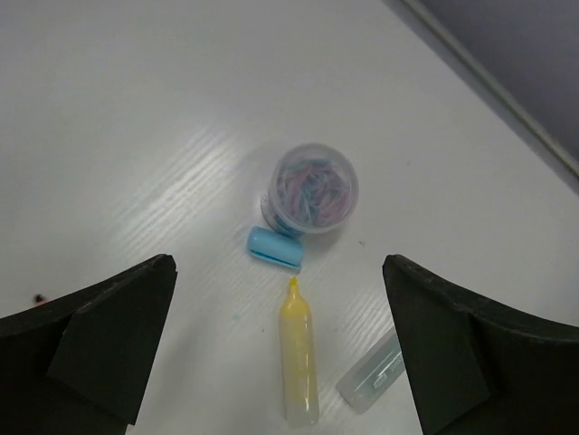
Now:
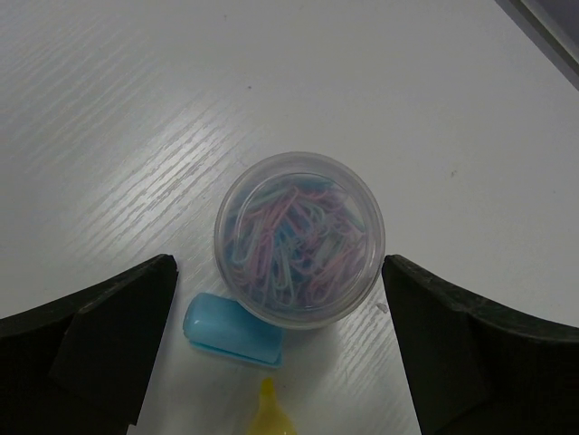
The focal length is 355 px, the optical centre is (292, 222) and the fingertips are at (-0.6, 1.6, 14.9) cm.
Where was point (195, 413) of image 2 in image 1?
[250, 297]
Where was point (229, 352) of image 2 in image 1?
[272, 257]
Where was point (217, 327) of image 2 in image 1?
[266, 242]
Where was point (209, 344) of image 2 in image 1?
[262, 252]
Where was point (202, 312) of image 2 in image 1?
[257, 234]
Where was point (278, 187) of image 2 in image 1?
[301, 163]
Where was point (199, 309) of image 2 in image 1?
[255, 233]
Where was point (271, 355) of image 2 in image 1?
[296, 260]
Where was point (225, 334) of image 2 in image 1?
[270, 247]
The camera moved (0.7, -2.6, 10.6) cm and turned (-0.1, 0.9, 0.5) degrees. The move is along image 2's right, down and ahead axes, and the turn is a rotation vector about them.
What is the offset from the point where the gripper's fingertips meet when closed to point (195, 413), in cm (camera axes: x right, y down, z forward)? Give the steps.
Same point in image 1: (250, 297)
Lens distortion: small
Corrected for the turn = (250, 297) rotated by (0.1, -0.9, -0.5) degrees = (245, 297)
Parallax in y = 297 - 413 = -116 px
Pixels from centre = 297 - 222 = 75 px
Depth = (focal length * move down - pixels from centre * move ahead) / parallax = (355 * (-2.6) - 75 * 10.6) / (-116) = (-923 - 795) / (-116) = -1718 / (-116) = 14.8 cm
Right of the camera = (x - centre x) * depth / focal length = (195 - 292) * 14.8 / 355 = -4.0 cm
Down from the camera = (y - centre y) * depth / focal length = (413 - 222) * 14.8 / 355 = 8.0 cm
Offset = (right, down, depth) - fingertips = (-4.0, 8.0, 14.8) - (-0.6, 1.6, 14.9) = (-3.4, 6.4, -0.1) cm
Between the fingers? no
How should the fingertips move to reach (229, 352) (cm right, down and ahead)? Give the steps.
Same point in image 1: (272, 257)
Lens distortion: small
Corrected for the turn = (272, 257) rotated by (0.1, -0.9, -0.5) degrees = (267, 257)
Parallax in y = 257 - 352 = -95 px
Pixels from centre = 257 - 222 = 35 px
Depth = (focal length * move down - pixels from centre * move ahead) / parallax = (355 * (-2.6) - 35 * 10.6) / (-95) = (-923 - 371) / (-95) = -1294 / (-95) = 13.6 cm
Right of the camera = (x - centre x) * depth / focal length = (229 - 292) * 13.6 / 355 = -2.4 cm
Down from the camera = (y - centre y) * depth / focal length = (352 - 222) * 13.6 / 355 = 5.0 cm
Offset = (right, down, depth) - fingertips = (-2.4, 5.0, 13.6) - (-0.6, 1.6, 14.9) = (-1.8, 3.4, -1.3) cm
Between the fingers? maybe
